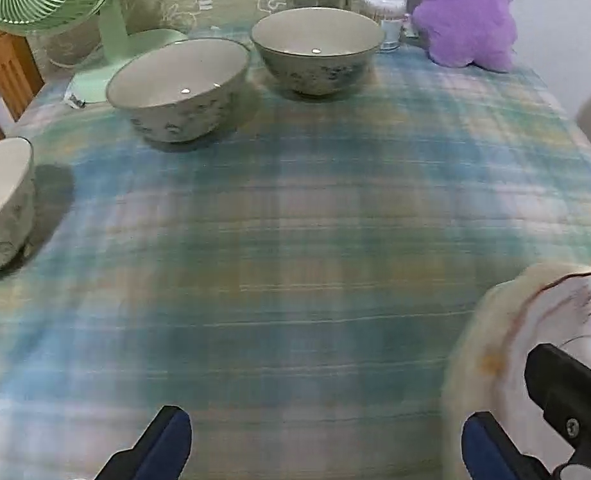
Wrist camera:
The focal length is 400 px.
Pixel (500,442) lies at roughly 7.5 cm from the camera.
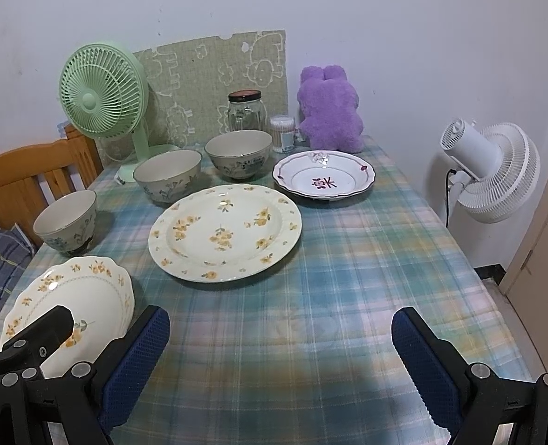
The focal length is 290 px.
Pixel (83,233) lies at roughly 36.8 cm from the camera.
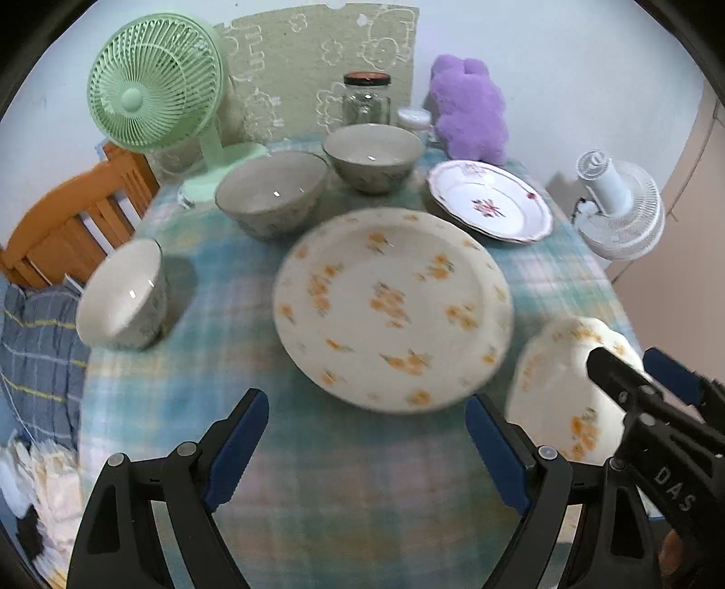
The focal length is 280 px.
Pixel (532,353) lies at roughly 19.1 cm from the camera.
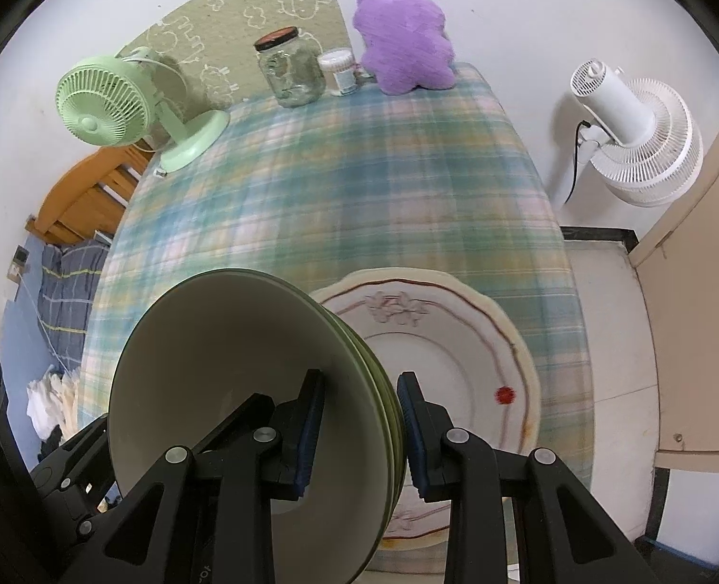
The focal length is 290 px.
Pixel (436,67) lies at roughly 32.7 cm from the camera.
